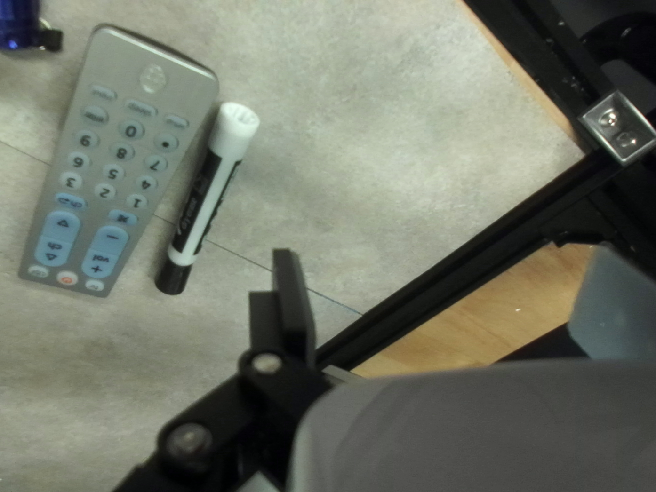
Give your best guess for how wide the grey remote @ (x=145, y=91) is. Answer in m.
0.047 metres.
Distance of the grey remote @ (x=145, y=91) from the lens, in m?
0.189 metres.
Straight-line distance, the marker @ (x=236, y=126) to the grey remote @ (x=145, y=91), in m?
0.043 metres.
